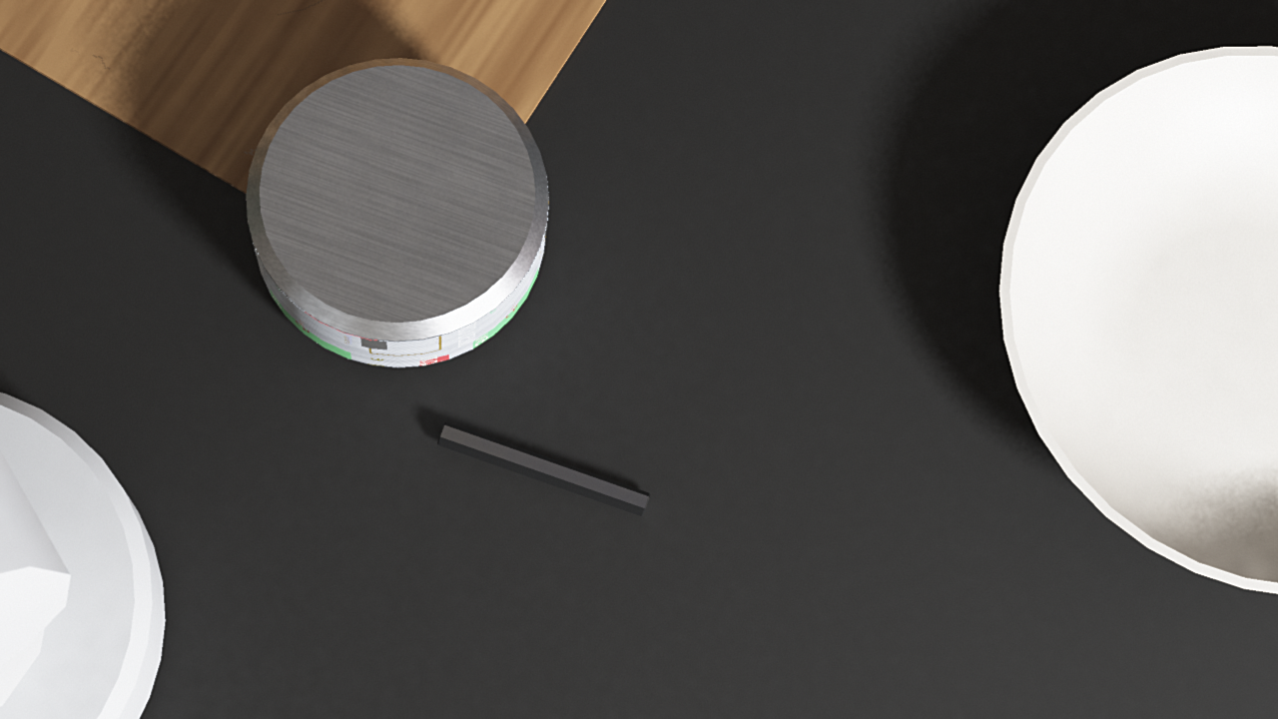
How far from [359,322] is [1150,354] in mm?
236

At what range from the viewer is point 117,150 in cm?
64.0

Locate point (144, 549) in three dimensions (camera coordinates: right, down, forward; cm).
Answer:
(-13.2, 5.1, 57.6)

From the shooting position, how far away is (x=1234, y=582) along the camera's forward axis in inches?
23.59

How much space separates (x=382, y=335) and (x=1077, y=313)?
0.207 m

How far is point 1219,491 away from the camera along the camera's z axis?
0.633m

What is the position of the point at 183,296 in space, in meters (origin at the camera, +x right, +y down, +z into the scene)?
(-0.133, -0.019, 0.629)

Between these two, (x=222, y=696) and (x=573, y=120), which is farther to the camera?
(x=573, y=120)

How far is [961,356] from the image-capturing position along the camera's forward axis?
0.644m

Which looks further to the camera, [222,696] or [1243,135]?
[1243,135]

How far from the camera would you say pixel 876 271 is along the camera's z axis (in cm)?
64.9

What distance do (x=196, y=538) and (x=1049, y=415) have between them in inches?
9.64

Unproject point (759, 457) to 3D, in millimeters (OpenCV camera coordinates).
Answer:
(35, 29, 630)

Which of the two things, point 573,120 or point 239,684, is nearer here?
point 239,684

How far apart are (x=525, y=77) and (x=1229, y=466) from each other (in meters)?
0.240

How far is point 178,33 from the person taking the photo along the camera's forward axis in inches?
25.60

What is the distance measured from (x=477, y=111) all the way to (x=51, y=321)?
0.138 meters

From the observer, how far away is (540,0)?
2.176ft

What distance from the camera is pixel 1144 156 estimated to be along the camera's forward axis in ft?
2.144

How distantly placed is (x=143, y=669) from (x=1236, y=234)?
0.347m

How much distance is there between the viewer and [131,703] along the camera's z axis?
0.572 metres
